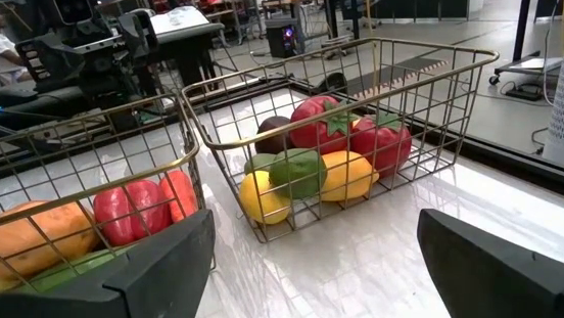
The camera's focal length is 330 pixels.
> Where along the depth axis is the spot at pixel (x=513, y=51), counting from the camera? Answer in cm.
Approximately 344.7 centimetres.
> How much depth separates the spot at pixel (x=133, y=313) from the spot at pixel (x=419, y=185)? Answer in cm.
Looks like 30.5 centimetres.
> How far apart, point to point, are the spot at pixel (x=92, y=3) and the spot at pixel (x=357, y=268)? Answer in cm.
Around 53.3 centimetres.
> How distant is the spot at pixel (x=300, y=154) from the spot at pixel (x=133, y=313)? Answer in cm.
roughly 26.3 centimetres
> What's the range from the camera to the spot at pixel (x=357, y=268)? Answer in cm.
It's about 27.8 centimetres away.
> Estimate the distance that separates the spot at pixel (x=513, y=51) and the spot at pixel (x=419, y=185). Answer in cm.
Around 400.8 centimetres.
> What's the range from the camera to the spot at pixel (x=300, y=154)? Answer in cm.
31.9 centimetres, roughly.
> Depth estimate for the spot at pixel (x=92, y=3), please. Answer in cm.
It's roughly 50.6 centimetres from the lens.
